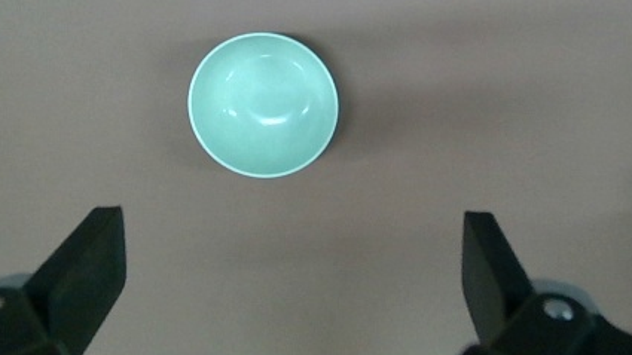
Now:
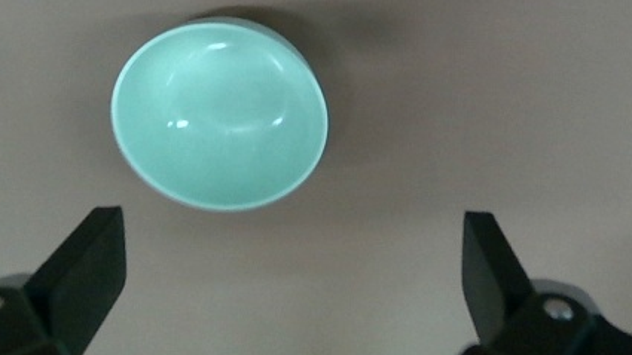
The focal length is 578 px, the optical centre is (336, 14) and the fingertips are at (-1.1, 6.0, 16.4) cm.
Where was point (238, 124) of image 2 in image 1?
[273, 115]
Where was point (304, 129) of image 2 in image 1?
[320, 120]
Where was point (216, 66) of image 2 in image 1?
[260, 70]
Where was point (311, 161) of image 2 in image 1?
[324, 142]
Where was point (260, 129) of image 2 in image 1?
[289, 120]
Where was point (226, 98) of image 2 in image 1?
[266, 95]
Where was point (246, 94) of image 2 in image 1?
[280, 92]
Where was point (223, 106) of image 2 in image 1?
[264, 100]
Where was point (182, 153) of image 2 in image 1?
[233, 135]
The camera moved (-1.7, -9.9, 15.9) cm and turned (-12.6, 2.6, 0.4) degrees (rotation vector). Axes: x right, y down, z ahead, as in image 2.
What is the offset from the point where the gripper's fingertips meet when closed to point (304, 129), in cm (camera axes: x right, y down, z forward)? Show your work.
Match in image 1: (320, 120)
Lens distortion: small
Corrected for the turn = (320, 120) rotated by (12.6, -2.6, -0.4) degrees = (294, -8)
Parallax in y = -8 - 129 = -137 px
Pixels from centre = -8 - 14 = -22 px
Depth = (focal length · move down - pixels from centre · move ahead) / parallax = (578 · (-9.9) - (-22) · 15.9) / (-137) = (-5722.2 - (-349.8)) / (-137) = -5372.4 / (-137) = 39.2 cm
Right of the camera = (x - centre x) · depth / focal length = (304 - 336) · 39.2 / 578 = -2.2 cm
Down from the camera = (y - centre y) · depth / focal length = (129 - 14) · 39.2 / 578 = 7.8 cm
Offset = (right, down, depth) - fingertips = (-2.2, 7.8, 39.2) - (-1.1, 6.0, 16.4) = (-1.1, 1.8, 22.8) cm
If I closed now, would that point be between the fingertips? no
